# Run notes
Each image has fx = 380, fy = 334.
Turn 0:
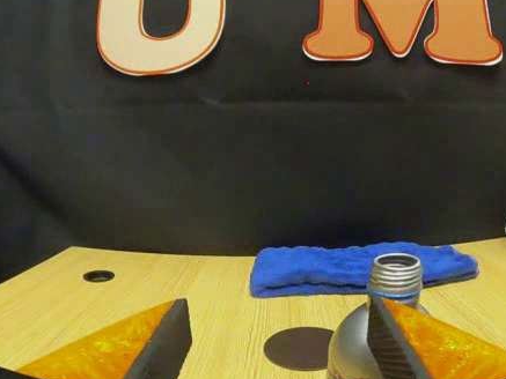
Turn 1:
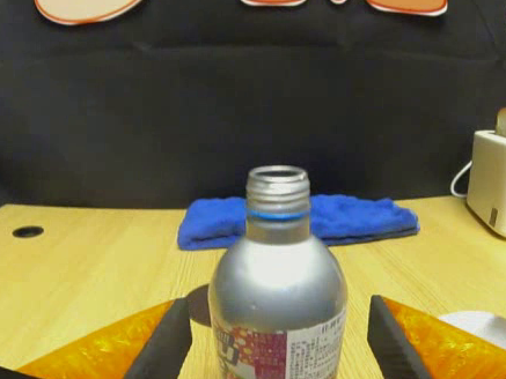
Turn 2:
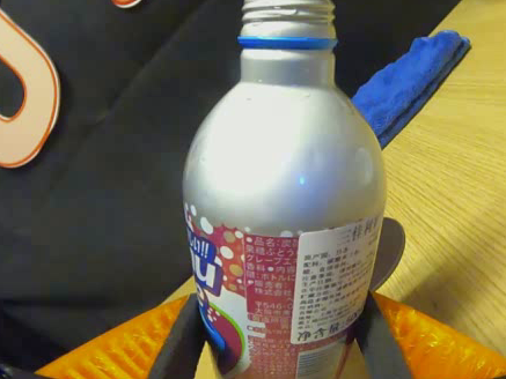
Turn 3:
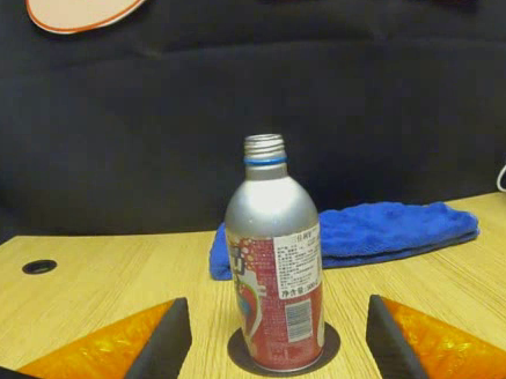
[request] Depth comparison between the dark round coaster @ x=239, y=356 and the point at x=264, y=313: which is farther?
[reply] dark round coaster @ x=239, y=356
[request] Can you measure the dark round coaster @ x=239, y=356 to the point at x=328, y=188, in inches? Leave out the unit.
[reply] 13.8
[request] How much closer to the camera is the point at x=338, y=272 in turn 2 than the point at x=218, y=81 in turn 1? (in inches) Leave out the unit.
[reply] 18.6
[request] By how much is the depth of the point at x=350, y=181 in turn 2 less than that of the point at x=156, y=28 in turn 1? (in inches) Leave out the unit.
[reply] 17.7
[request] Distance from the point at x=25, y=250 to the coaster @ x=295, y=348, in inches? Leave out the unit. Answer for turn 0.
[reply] 26.5
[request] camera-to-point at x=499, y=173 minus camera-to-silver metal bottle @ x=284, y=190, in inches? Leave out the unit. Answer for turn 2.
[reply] 4.5
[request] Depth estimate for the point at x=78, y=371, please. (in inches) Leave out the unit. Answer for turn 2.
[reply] 3.5
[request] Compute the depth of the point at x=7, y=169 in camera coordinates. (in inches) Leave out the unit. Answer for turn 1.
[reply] 24.5
